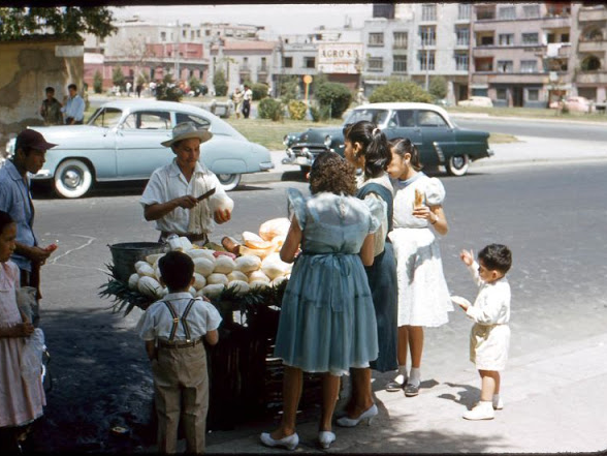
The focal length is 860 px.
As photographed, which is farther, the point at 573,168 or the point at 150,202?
the point at 573,168

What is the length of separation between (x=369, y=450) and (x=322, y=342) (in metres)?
0.66

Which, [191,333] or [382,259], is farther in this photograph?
[382,259]

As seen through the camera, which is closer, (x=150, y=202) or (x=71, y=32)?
(x=150, y=202)

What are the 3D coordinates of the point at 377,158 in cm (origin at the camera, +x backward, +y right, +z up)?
(-521, 44, 42)

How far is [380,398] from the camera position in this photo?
5706 mm

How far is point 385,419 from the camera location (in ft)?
17.4

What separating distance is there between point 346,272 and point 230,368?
97 centimetres

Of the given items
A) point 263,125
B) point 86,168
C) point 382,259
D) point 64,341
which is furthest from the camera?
point 263,125

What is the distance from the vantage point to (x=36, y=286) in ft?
17.1

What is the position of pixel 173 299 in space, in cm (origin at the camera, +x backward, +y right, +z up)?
(-440, -66, -36)

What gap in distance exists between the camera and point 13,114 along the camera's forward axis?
775 inches

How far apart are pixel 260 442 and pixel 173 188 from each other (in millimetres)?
1766

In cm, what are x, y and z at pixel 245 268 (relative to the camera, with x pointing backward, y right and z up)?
(-518, -35, -24)

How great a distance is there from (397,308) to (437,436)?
0.93 metres

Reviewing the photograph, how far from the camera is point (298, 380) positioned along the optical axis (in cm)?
484

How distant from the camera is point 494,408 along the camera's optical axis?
5511mm

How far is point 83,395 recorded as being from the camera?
218 inches

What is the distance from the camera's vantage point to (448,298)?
5.84 meters

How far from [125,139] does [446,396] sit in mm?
10708

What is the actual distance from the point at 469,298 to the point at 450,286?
44cm

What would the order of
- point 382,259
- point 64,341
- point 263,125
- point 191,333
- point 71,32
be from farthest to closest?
point 263,125
point 71,32
point 64,341
point 382,259
point 191,333

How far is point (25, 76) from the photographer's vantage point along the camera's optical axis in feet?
64.6
